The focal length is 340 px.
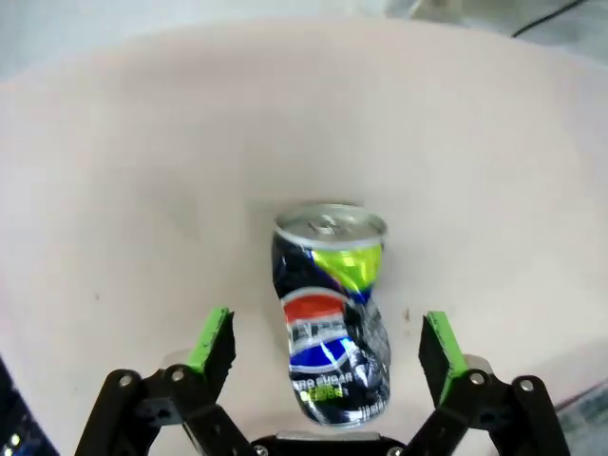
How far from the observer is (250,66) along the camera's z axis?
16.2 cm

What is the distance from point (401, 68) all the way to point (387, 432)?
260mm

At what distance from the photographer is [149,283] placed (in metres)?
0.191

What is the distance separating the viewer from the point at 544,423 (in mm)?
69

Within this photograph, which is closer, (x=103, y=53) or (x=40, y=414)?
(x=103, y=53)

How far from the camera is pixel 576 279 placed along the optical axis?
0.212 metres

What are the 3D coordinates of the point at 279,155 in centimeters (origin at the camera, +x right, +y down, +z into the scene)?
(-1.3, -4.0, 17.6)

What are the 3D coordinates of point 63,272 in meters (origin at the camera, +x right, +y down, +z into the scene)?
(-0.157, 0.025, 0.186)

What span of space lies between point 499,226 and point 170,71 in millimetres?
213

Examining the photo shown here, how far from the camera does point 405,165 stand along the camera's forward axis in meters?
0.181

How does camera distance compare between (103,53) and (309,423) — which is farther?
(309,423)

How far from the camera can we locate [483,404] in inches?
3.39

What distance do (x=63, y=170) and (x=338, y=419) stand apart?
0.212m

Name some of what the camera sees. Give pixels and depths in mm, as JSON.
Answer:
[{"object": "black can", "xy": [330, 285], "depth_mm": 148}]

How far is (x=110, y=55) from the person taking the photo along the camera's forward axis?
0.504 feet

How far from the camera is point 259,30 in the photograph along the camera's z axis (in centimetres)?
15.7

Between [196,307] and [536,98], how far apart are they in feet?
0.822
